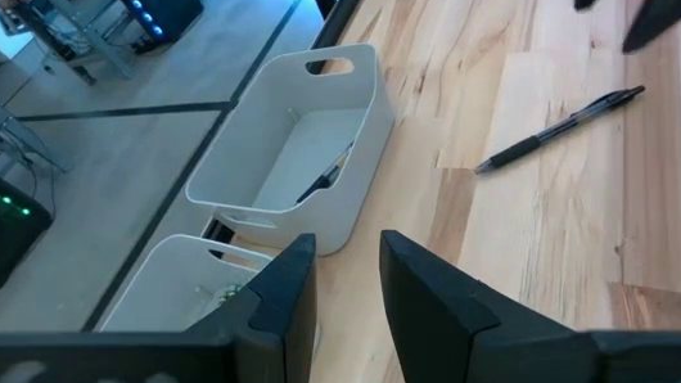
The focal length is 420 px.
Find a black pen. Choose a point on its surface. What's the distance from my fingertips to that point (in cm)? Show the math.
Where the fingertips would meet: pixel (346, 250), depth ~ 11.0 cm
Black pen: pixel (609, 102), depth ~ 33.0 cm
Ahead = object depth - fingertip depth = 33.0 - 11.0 = 22.0 cm
Right of the fingertips ~ 23.2 cm
Down from the fingertips ~ -8.0 cm
Distance = sqrt(ahead**2 + right**2 + down**2) = sqrt(22.0**2 + 23.2**2 + (-8.0)**2) = 33.0 cm
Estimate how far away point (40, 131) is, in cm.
343.2
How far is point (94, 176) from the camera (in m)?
2.525
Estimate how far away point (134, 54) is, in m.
3.571
